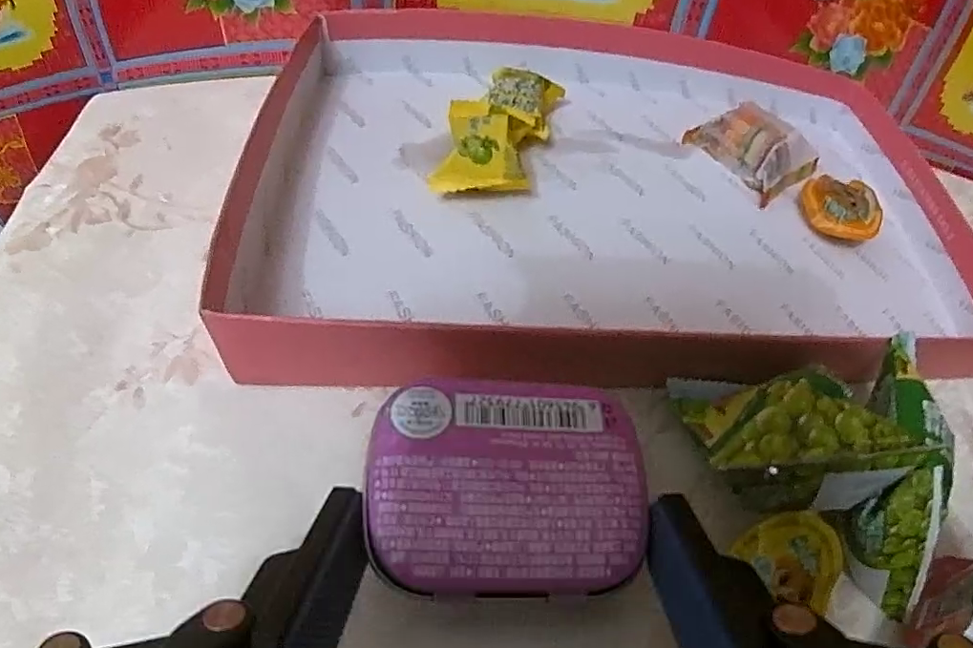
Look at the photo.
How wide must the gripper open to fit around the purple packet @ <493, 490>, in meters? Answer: approx. 0.055 meters
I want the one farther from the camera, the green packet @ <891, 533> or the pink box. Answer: the pink box
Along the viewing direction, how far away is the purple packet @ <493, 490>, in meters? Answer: approx. 0.110 meters
